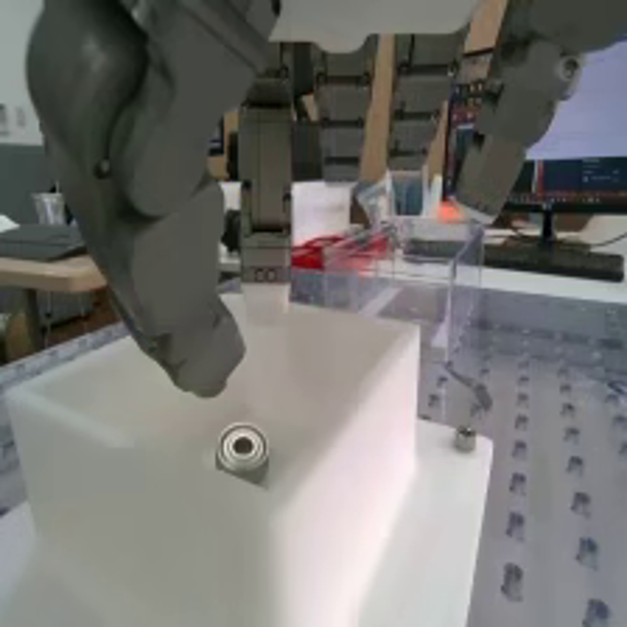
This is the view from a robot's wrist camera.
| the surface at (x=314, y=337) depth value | 18 centimetres. |
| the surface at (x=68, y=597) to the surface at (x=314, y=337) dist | 12 centimetres. |
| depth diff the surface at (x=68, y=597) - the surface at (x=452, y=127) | -96 centimetres. |
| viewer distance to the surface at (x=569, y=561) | 14 centimetres. |
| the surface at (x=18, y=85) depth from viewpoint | 304 centimetres. |
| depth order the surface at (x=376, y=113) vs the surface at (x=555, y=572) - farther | The surface at (x=376, y=113). |
